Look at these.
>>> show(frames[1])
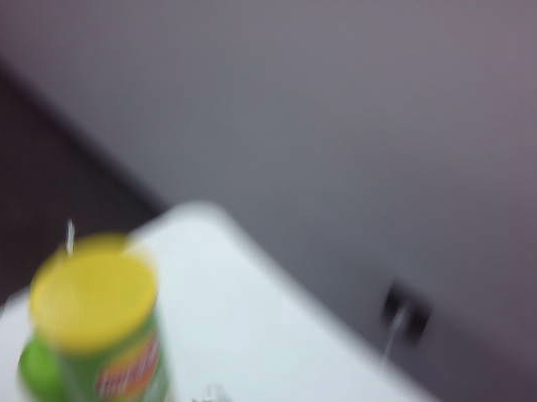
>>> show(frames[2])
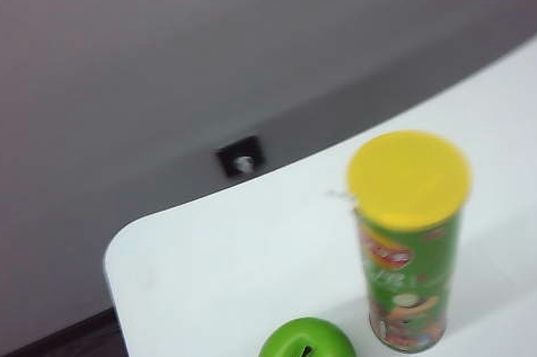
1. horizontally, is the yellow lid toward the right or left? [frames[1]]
left
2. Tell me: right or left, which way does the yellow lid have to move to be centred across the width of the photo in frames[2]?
left
